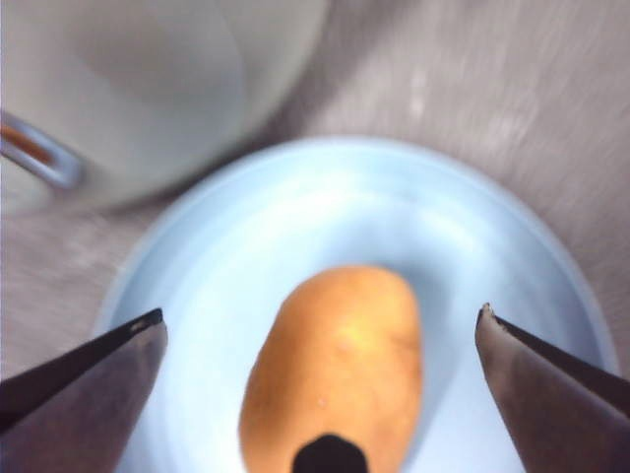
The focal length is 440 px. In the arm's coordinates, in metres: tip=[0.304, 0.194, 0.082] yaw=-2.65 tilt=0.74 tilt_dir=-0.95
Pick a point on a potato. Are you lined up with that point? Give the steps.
Potato: at (340, 370)
Spot straight below the gripper: (326, 326)
Offset right in the image ≈ 0.005 m
Offset up in the image ≈ -0.013 m
Image right, in the arm's axes = (cos(yaw), sin(yaw)) = (cos(-2.65), sin(-2.65)) = (-0.882, -0.472)
Image up, in the arm's axes = (-sin(yaw), cos(yaw)) = (0.472, -0.882)
Move = offset right · image right + offset up · image up = 0.005 · (-0.882, -0.472) + (-0.013) · (0.472, -0.882) = (-0.011, 0.009) m
Goal = tip + move = (0.304, 0.194) + (-0.011, 0.009) = (0.293, 0.203) m
Length of the move = √((-0.011)² + 0.009²) = 0.014 m
Lined up (within 0.02 m)? 0.014 < 0.02, so yes
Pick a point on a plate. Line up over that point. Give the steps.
Plate: at (198, 286)
Spot straight below the gripper: (326, 326)
Offset right in the image ≈ -0.065 m
Offset up in the image ≈ 0.028 m
Image right, in the arm's axes = (cos(yaw), sin(yaw)) = (cos(-2.65), sin(-2.65)) = (-0.882, -0.472)
Image up, in the arm's axes = (-sin(yaw), cos(yaw)) = (0.472, -0.882)
Move = offset right · image right + offset up · image up = -0.065 · (-0.882, -0.472) + 0.028 · (0.472, -0.882) = (0.071, 0.006) m
Goal = tip + move = (0.304, 0.194) + (0.071, 0.006) = (0.375, 0.200) m
Length of the move = √(0.071² + 0.006²) = 0.071 m
Lined up already (within 0.02 m)? 0.071 ≥ 0.02, so no
